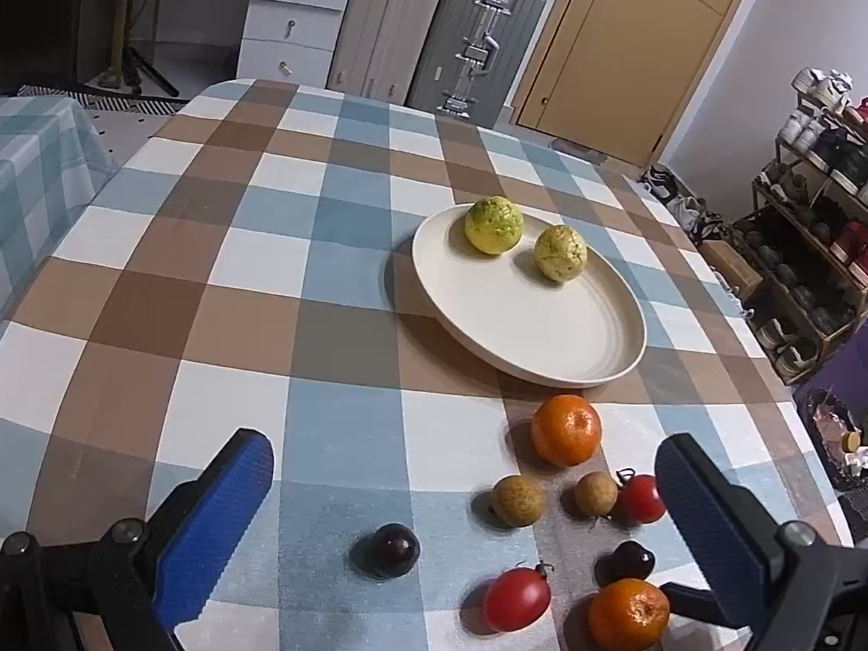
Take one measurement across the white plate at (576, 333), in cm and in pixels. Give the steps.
True span ≈ 23.2 cm
Edge pixels: (414, 235), (638, 360)
Span in pixels = √((638 - 414)² + (360 - 235)²) = 257 px
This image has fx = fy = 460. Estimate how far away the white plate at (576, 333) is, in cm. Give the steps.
Distance from the camera = focal length × true span / span in pixels = 460 × 23.2 / 257 = 41.5 cm
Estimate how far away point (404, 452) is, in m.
0.283
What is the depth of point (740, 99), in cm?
227.1
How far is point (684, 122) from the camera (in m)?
2.705
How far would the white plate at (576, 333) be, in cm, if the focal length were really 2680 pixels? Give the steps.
Distance from the camera = focal length × true span / span in pixels = 2680 × 23.2 / 257 = 241.9 cm
